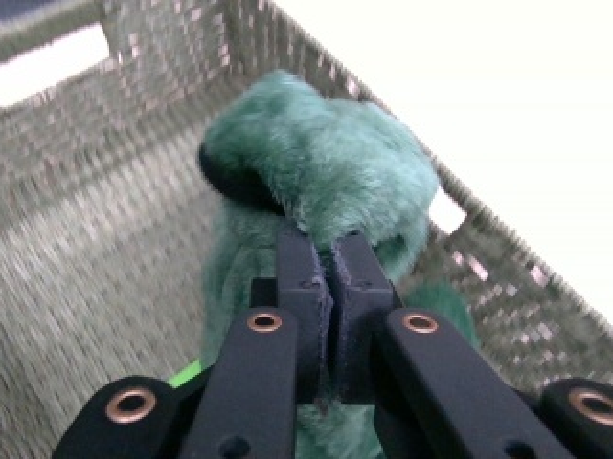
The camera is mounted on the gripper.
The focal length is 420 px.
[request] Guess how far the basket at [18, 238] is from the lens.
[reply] 11.6 inches.
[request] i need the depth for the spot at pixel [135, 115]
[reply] 12.9 inches.
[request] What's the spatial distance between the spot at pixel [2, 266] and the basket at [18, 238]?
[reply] 0.9 inches.
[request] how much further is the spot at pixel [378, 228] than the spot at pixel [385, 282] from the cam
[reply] 1.0 inches.
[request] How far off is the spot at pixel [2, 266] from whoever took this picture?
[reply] 11.2 inches.
